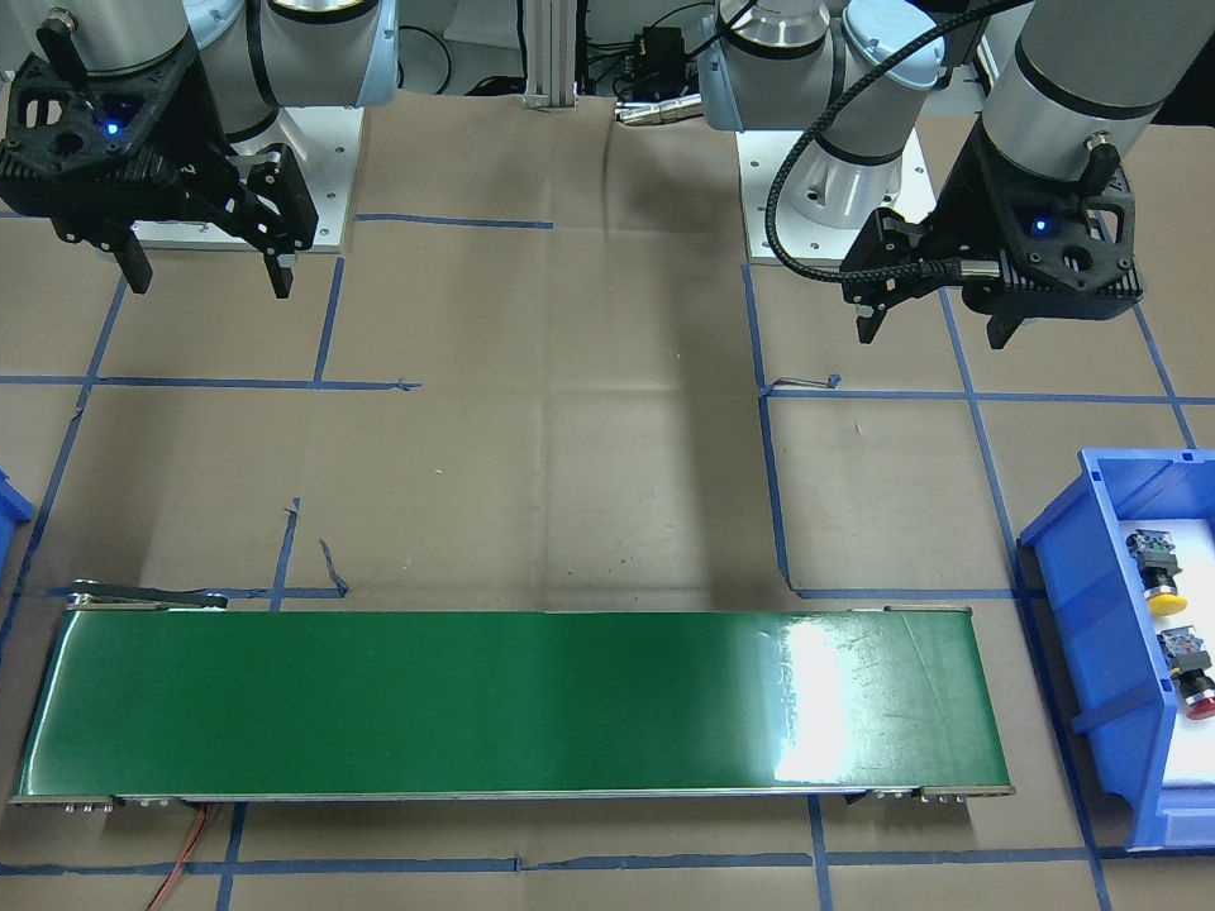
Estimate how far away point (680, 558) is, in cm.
88.2
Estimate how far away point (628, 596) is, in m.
0.857
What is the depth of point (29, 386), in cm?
94.1
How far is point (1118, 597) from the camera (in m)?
0.759
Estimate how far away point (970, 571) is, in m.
0.894
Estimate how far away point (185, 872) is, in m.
0.716
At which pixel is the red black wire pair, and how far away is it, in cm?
(203, 811), 73.4 cm
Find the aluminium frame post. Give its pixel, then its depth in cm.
(551, 25), 109.0 cm
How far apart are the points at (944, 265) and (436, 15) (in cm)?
220.5
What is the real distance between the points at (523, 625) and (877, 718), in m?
0.310
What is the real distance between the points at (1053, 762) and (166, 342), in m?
1.002
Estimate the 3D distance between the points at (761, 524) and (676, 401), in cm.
17.2
